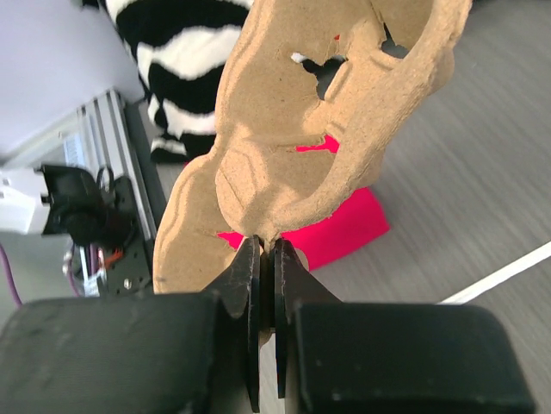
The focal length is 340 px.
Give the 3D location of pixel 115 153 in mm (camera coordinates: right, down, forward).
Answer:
(-287, -94, 597)

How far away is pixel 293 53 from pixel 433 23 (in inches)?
3.34

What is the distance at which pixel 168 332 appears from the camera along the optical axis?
0.118 ft

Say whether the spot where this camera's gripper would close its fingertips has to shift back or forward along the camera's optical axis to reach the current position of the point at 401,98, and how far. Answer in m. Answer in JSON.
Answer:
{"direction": "back", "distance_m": 0.063}

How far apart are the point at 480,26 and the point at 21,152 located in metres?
0.837

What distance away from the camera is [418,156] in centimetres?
42.7

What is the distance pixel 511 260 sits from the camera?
35.7 centimetres

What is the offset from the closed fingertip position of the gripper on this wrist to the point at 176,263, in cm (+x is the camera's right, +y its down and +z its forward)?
(-5.1, 1.2, 2.9)

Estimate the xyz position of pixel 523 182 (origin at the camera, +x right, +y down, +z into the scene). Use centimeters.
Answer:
(28.0, -2.8, 37.9)

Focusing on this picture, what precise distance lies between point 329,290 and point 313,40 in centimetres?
11.8

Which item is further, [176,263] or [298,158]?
[176,263]

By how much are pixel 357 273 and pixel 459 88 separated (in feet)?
0.920

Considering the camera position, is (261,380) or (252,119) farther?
(261,380)

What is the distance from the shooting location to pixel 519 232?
0.363 meters

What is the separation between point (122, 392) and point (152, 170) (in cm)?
57.1

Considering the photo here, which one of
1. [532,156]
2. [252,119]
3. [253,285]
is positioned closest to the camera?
[253,285]

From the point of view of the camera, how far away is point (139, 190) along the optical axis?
0.548 metres

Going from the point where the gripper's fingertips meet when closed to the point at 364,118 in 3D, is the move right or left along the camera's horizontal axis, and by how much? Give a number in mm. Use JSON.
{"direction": "right", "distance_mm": 27}

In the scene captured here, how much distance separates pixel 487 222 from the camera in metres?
0.376

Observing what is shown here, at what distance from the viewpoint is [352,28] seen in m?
0.147

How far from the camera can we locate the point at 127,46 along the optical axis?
46.8 cm

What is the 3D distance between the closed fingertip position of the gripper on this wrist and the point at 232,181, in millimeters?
33

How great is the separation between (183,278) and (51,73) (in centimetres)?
61.2

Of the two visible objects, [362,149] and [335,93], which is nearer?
[362,149]

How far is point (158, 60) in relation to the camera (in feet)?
1.444

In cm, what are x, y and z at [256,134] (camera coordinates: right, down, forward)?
(-0.9, -3.3, 15.7)

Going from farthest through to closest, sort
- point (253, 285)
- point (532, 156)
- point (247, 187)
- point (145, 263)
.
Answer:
point (145, 263) > point (532, 156) > point (247, 187) > point (253, 285)
